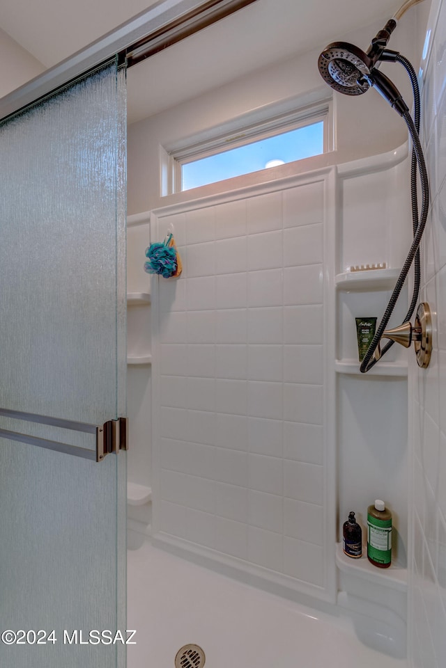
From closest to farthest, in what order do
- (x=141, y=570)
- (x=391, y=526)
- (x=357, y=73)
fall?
(x=357, y=73) → (x=391, y=526) → (x=141, y=570)

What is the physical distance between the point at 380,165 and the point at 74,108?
0.95 metres

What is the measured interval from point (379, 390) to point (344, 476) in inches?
13.6

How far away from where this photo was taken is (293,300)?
47.8 inches

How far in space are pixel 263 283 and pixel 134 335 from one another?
726mm

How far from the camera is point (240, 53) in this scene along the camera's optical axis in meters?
1.20

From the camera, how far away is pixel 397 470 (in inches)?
41.9

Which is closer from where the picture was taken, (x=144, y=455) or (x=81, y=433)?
(x=81, y=433)

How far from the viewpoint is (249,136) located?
54.7 inches

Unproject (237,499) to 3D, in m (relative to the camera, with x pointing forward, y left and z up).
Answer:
(1.31, -0.06, -0.69)

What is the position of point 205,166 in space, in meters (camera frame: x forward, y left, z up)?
(1.51, 0.08, 0.81)

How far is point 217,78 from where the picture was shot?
1324mm

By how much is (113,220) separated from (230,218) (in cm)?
72

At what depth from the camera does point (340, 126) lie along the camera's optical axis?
3.79 feet

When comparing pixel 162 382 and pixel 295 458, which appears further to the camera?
pixel 162 382

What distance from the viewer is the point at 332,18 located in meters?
1.07

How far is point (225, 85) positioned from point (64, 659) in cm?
199

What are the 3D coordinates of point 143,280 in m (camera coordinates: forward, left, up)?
(1.57, 0.40, 0.27)

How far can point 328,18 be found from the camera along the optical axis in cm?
107

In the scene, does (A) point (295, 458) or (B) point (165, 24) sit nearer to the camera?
(B) point (165, 24)

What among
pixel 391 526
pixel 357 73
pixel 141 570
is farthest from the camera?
pixel 141 570

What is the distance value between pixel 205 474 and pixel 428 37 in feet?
5.09

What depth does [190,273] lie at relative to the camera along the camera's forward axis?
1429 mm
